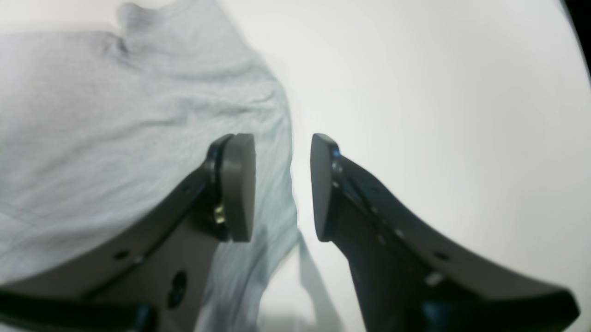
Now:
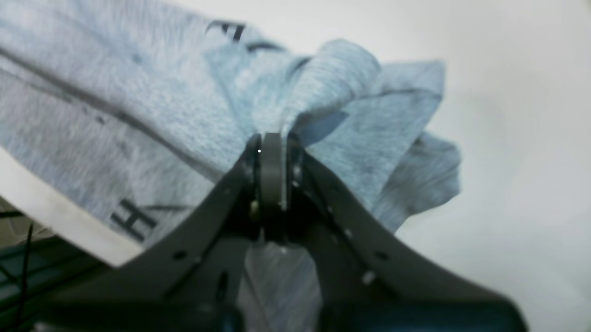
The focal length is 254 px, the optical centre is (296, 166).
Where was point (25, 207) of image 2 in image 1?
out of view
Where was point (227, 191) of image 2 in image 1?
on the gripper
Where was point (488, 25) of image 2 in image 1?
[284, 126]
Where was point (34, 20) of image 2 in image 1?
out of view
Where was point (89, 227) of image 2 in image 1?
out of view
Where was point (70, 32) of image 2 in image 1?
out of view
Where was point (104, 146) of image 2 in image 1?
out of view
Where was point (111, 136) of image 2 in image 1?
out of view
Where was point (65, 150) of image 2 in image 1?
out of view
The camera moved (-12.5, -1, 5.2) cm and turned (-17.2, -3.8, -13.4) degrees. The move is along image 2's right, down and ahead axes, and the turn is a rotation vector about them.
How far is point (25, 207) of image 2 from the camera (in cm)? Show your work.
Match in image 1: out of view, so can't triangulate
Depth by eye ~ 20.4 cm
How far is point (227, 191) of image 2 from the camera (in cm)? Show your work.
Match in image 1: it moves with the camera, so can't triangulate
Depth by eye ~ 8.2 cm
